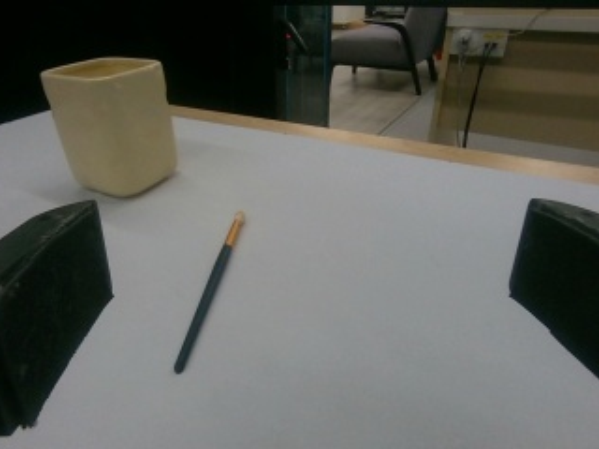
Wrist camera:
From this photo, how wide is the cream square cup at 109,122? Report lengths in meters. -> 0.100 meters.
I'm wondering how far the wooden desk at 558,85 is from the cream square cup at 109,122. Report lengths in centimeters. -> 147.8 centimeters.
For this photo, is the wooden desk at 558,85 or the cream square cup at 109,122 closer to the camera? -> The cream square cup.
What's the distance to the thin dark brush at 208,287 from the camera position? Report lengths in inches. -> 10.4 inches.
